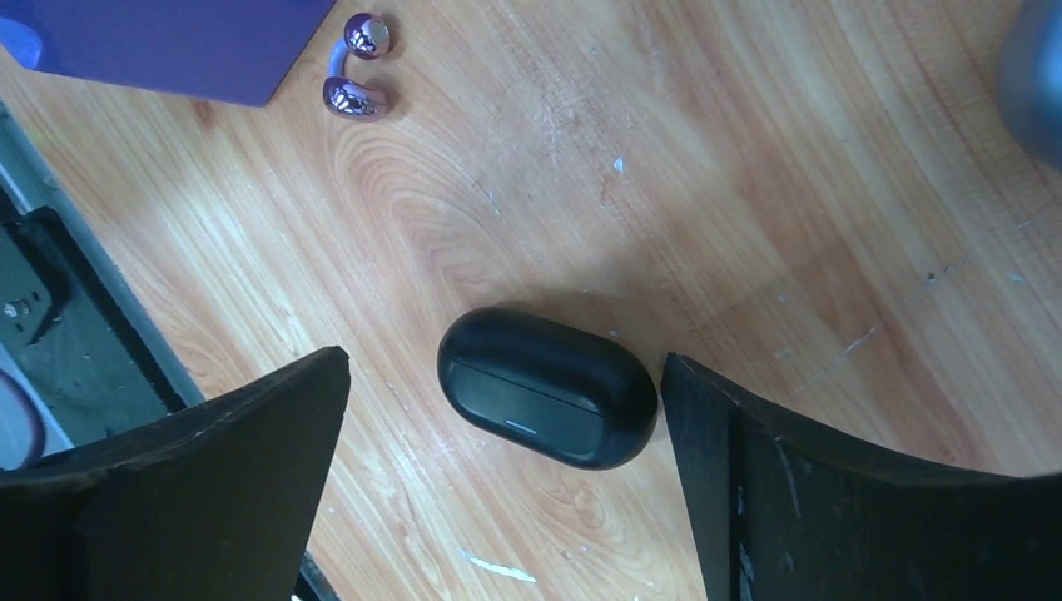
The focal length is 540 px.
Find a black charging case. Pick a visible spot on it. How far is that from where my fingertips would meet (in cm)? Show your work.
Where the fingertips would meet: pixel (504, 362), depth ≈ 14.9 cm
Black charging case: pixel (544, 382), depth ≈ 14.4 cm
Ahead = object depth - fingertip depth = 14.4 - 14.9 = -0.5 cm
Right of the fingertips ≈ 1.1 cm
Down from the fingertips ≈ 0.5 cm
Distance = sqrt(ahead^2 + right^2 + down^2) = sqrt((-0.5)^2 + 1.1^2 + 0.5^2) = 1.3 cm
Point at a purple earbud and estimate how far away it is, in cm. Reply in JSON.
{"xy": [356, 100], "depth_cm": 15.1}
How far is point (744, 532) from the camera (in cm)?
9.4
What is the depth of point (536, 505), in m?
0.19
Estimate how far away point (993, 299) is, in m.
0.11
